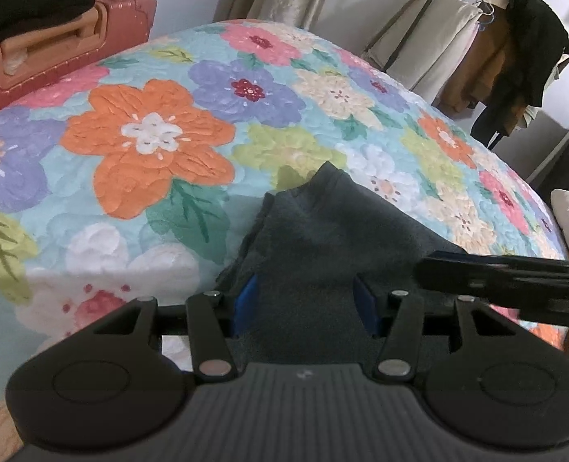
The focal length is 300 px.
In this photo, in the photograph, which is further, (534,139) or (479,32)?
(534,139)

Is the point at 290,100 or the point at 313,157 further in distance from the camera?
the point at 290,100

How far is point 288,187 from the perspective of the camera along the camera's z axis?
292mm

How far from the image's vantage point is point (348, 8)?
1.085 metres

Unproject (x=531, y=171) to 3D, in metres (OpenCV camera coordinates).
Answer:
(1.254, -0.284, 1.159)

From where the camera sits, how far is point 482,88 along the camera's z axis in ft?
2.770

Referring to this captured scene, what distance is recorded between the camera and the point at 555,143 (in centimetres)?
103.9

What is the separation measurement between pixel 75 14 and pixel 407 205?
0.505 m

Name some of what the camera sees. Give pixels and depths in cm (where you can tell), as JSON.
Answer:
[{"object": "pink suitcase", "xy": [54, 46]}, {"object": "dark blurred bar", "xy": [523, 283]}, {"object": "dark grey garment", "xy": [340, 225], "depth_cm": 23.5}]

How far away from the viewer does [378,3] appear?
1.024 metres

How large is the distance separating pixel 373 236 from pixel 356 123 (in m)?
0.270

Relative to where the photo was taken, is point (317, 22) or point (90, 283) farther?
point (317, 22)

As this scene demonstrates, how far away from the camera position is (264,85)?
1.334 ft

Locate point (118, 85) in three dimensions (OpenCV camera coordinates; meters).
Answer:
(-0.188, -0.157, 0.275)

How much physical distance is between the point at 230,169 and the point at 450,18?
95.7 cm

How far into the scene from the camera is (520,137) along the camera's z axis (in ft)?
3.704

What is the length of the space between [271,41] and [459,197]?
466 millimetres

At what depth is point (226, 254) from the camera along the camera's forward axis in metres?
0.222
